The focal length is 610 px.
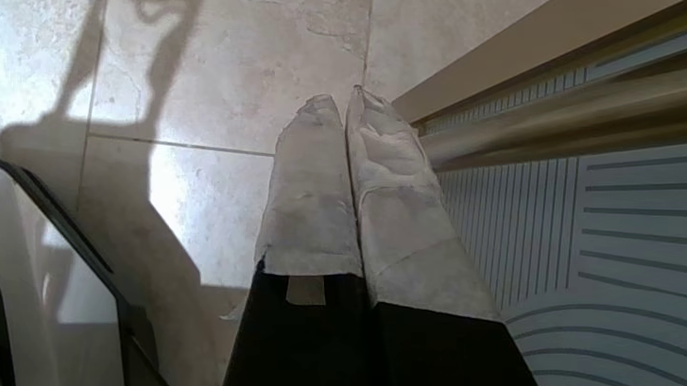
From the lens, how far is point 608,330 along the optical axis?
31.6 cm

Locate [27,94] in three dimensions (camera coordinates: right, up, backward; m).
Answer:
(-0.385, 0.119, -0.704)

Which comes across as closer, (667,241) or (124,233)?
(667,241)

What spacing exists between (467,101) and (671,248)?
259mm

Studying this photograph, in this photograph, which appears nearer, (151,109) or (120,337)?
(120,337)

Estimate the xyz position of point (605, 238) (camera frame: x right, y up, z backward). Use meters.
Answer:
(0.132, -0.022, -0.325)

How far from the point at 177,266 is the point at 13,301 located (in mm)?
267

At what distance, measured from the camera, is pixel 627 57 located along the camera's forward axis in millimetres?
319

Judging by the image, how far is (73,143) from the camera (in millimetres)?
713

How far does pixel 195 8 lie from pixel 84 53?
0.482 feet

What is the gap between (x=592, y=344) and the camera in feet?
1.080

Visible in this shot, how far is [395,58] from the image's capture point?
777mm

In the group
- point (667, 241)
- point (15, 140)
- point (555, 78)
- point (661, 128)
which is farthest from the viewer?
point (15, 140)

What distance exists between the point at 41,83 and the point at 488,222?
55.4 centimetres

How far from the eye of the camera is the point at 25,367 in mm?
477

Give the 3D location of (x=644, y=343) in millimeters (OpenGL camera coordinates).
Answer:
(134, -66, -290)

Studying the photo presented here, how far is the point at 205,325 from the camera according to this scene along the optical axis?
29.13 inches

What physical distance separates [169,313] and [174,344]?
3.6 cm

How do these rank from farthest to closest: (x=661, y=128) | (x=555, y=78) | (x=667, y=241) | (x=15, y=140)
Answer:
(x=15, y=140)
(x=555, y=78)
(x=667, y=241)
(x=661, y=128)

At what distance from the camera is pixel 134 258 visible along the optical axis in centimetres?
72.7

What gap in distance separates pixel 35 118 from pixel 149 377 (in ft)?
1.184

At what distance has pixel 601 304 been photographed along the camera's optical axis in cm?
32.3

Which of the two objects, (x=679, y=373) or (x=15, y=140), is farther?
(x=15, y=140)
